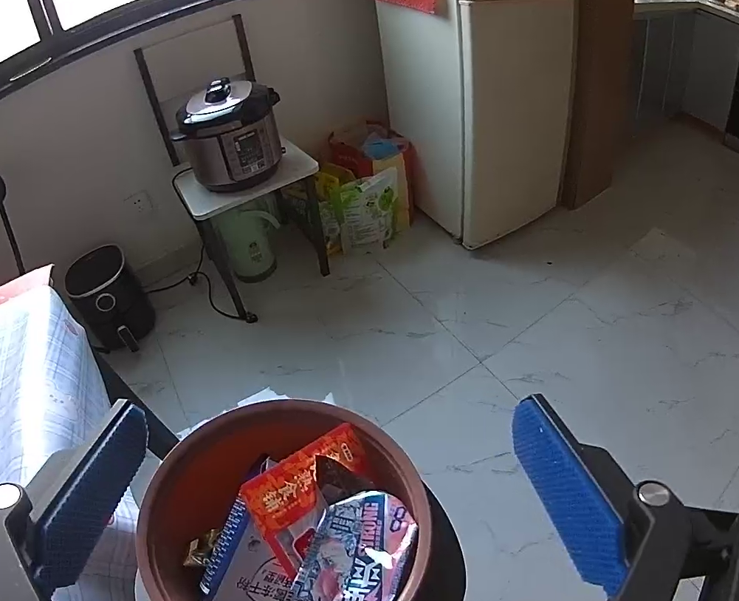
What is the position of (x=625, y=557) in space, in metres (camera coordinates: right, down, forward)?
(0.049, 0.048, 0.065)

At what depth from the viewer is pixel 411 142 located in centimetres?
156.6

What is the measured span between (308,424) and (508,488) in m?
0.79

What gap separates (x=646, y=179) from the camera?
1.83 meters

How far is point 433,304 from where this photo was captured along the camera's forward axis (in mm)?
1459

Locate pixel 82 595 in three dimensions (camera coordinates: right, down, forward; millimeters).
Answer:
(-233, 258, 268)

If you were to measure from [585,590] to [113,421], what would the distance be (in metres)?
1.12

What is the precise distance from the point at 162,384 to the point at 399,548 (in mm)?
1204

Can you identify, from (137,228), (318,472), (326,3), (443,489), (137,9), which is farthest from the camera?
(137,228)

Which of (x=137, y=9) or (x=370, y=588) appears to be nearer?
(x=370, y=588)

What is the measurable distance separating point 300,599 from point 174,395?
110.7cm

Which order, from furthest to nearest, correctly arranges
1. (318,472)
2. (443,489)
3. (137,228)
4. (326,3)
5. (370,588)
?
(137,228) > (326,3) > (443,489) > (318,472) > (370,588)

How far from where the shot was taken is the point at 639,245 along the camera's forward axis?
154.1cm

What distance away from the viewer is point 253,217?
144.9cm

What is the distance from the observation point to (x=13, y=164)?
106.9 cm

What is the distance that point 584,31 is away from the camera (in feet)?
3.96

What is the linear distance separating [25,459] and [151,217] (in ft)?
4.41

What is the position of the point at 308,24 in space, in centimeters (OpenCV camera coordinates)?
(-19.6, -95.3, 136.1)

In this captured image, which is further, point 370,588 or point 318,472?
point 318,472

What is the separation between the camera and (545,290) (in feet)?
4.74

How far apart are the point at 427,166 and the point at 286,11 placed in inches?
29.00

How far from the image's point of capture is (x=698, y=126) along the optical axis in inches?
84.59

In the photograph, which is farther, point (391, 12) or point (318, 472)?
point (391, 12)
